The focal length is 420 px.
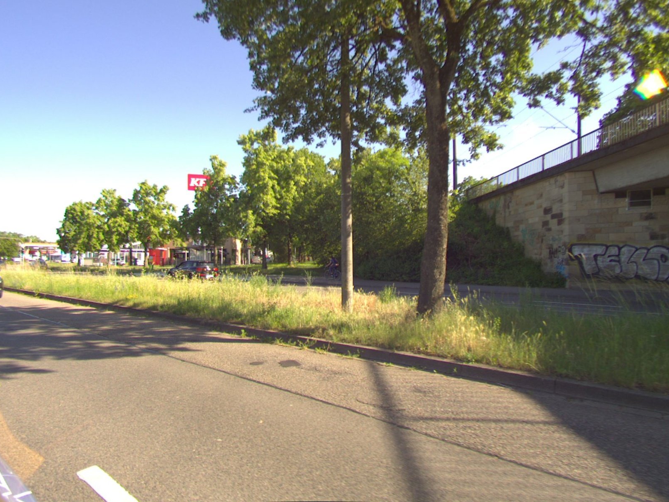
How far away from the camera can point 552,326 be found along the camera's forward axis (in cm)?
680

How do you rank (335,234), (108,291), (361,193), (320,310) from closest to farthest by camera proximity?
(320,310) < (108,291) < (361,193) < (335,234)

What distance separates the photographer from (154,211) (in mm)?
51263

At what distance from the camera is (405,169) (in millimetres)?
28327

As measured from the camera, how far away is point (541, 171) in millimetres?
22677

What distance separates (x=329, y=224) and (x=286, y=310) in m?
23.8

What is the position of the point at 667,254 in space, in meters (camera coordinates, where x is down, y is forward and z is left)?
(0.15, 18.43, -14.26)

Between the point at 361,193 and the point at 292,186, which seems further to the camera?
the point at 292,186

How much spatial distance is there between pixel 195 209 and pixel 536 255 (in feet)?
116

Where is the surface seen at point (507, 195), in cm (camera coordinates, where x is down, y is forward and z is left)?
(-349, 2714, -1107)

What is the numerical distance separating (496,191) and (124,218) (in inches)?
1748

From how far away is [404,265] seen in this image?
26.7 metres

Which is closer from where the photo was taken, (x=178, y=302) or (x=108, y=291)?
(x=178, y=302)

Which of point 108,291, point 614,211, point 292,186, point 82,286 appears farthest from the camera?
point 292,186

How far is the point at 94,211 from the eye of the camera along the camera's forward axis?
60.1 metres

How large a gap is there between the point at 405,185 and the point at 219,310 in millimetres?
20345

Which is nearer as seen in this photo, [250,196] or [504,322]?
[504,322]

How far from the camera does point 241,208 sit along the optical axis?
121 feet

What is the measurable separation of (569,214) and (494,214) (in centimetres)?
834

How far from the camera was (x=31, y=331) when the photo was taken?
8.24m

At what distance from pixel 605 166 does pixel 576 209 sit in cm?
221

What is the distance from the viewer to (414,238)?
26444mm

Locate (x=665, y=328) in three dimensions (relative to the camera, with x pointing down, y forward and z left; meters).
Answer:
(1.05, 6.01, -4.62)
